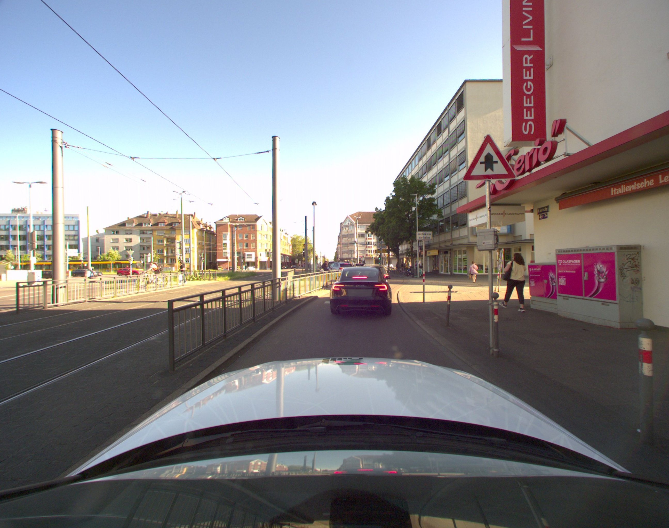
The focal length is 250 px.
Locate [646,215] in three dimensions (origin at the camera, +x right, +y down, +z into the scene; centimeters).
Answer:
(626, -94, 511)

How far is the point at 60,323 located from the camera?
21.2 feet

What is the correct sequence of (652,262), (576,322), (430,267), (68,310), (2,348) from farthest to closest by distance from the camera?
(430,267) > (68,310) > (576,322) > (652,262) > (2,348)

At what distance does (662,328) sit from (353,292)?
6.28 meters

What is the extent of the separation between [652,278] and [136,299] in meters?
16.4

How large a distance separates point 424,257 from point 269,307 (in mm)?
34489

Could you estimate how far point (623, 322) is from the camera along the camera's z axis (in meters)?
5.21

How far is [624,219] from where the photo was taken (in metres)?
5.48

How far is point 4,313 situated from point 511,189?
1522cm

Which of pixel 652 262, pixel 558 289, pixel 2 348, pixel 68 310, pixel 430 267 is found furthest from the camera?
pixel 430 267

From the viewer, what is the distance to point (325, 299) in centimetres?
1077

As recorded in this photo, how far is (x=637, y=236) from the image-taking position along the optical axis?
524 cm

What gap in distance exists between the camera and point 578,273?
19.8 ft

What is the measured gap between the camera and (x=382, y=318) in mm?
6903

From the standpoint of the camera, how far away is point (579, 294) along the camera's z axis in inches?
236

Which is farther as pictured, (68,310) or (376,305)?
(68,310)

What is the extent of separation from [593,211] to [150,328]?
10.9 meters

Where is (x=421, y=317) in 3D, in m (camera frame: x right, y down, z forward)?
(2.22, 1.47, 6.76)

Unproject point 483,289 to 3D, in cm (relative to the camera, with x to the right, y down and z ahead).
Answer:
(787, 147, 1363)

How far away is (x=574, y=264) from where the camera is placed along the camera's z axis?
609cm

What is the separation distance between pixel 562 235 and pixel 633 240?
166cm

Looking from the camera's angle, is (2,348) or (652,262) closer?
(2,348)

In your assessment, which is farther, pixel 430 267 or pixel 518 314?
pixel 430 267
